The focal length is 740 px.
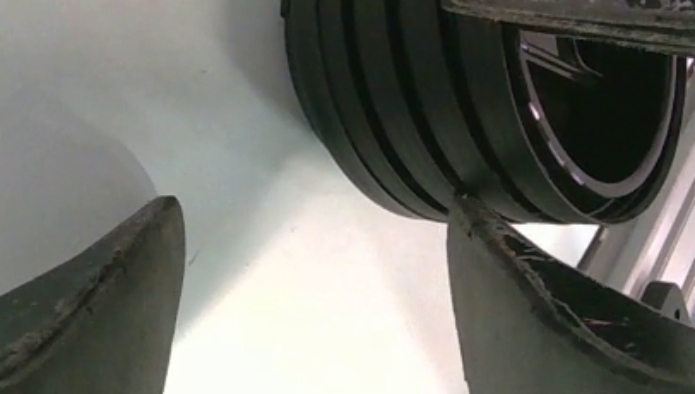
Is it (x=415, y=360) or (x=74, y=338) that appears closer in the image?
(x=74, y=338)

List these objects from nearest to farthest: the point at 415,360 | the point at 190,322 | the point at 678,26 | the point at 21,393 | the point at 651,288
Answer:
1. the point at 21,393
2. the point at 678,26
3. the point at 190,322
4. the point at 415,360
5. the point at 651,288

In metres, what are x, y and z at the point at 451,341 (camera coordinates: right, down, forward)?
(0.030, 0.042, 0.224)

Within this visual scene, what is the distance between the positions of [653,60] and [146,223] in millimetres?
126

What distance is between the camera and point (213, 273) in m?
0.162

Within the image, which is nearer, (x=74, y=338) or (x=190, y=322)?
(x=74, y=338)

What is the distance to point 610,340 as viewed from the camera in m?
0.081

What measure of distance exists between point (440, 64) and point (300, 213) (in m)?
0.062

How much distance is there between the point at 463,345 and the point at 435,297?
0.261ft

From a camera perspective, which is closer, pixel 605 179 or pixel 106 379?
pixel 106 379

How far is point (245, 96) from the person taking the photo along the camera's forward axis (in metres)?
0.165

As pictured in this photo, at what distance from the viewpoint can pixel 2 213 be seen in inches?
5.04

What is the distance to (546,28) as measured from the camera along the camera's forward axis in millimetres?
120

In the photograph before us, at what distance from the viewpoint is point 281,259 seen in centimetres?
17.5

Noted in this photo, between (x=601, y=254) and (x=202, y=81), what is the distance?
20.2 cm

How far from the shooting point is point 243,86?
164 mm

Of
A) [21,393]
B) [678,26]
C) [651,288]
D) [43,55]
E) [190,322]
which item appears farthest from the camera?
[651,288]

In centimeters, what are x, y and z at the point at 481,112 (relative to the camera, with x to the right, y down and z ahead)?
(2.4, -1.5, 13.0)

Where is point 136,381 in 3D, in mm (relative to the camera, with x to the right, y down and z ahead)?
(-32, 28, 114)

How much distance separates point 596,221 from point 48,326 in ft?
0.346

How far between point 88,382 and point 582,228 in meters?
0.226

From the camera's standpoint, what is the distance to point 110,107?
14.1 cm

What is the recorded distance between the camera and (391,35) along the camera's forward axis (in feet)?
0.447
